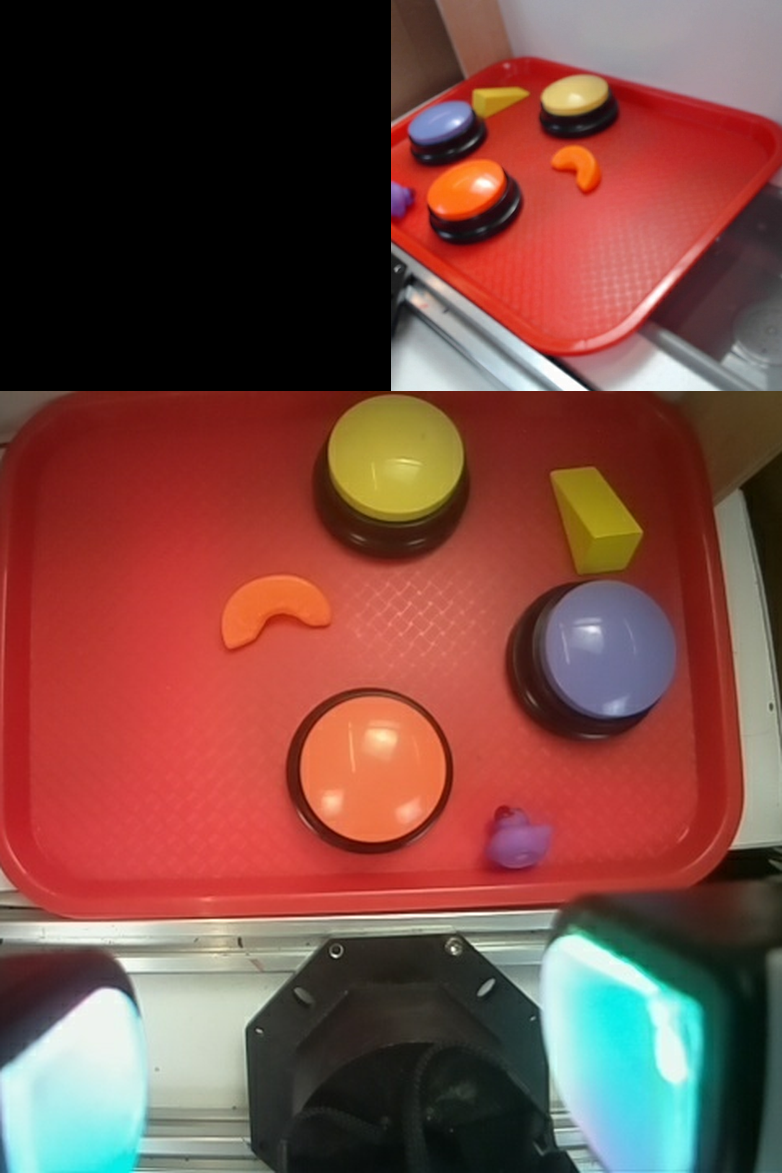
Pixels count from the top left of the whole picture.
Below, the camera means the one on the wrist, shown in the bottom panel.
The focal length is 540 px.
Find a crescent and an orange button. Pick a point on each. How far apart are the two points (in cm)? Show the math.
Crescent: pixel (274, 609), depth: about 28.9 cm
Orange button: pixel (370, 771), depth: about 26.4 cm
Difference across the image: about 10.2 cm
Depth difference = 28.9 - 26.4 = 2.5 cm
Straight-line distance = sqrt(difference across the image^2 + depth difference^2) = sqrt(10.2^2 + 2.5^2) = 10.5 cm
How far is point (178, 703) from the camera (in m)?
0.293
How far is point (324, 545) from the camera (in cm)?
30.1
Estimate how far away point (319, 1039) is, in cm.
23.8
